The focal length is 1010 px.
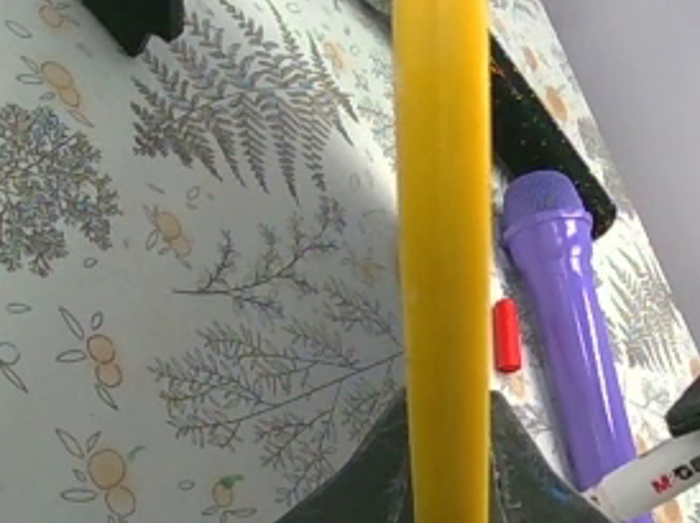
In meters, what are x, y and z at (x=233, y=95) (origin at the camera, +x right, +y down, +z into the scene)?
(-0.046, -0.067, 0.413)

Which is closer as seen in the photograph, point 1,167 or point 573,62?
point 1,167

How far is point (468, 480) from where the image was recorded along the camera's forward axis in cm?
8.2

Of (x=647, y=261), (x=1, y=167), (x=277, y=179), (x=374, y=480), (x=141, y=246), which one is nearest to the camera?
(x=374, y=480)

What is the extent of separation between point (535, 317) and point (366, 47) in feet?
0.550

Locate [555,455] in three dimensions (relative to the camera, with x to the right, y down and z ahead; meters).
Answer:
(0.104, 0.098, 0.495)

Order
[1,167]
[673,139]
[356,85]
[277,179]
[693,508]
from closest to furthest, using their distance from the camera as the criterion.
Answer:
[1,167] < [277,179] < [356,85] < [693,508] < [673,139]

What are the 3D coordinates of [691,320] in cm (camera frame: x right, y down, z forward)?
(28.4, 4.9, 80.9)

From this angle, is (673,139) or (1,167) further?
(673,139)

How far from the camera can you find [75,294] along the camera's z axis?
0.999 feet

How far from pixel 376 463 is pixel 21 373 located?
0.189 meters

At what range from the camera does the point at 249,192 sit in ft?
1.288

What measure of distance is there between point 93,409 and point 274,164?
0.154m

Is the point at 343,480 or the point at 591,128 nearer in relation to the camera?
the point at 343,480

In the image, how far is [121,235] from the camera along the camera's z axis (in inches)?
13.01

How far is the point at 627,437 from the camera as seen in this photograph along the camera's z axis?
0.502 metres

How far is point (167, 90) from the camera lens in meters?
0.381

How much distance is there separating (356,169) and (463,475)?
388mm

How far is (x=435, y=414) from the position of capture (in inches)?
3.08

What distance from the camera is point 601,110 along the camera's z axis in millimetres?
841

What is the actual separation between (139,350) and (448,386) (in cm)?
24.9

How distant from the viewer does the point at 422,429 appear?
0.262ft

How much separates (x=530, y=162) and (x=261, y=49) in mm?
192
